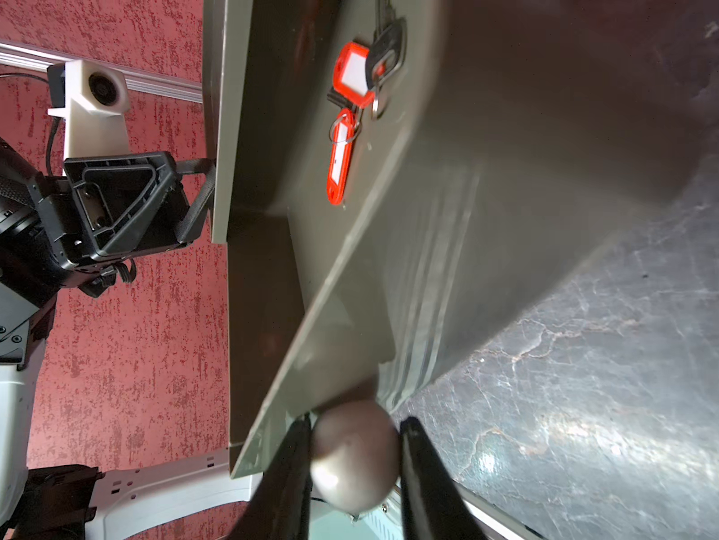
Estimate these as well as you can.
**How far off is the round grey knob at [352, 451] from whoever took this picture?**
8.3 centimeters.

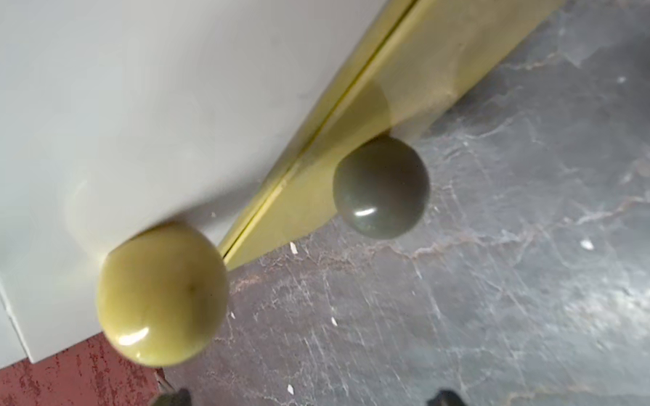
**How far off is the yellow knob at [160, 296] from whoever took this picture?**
10.1 centimeters.

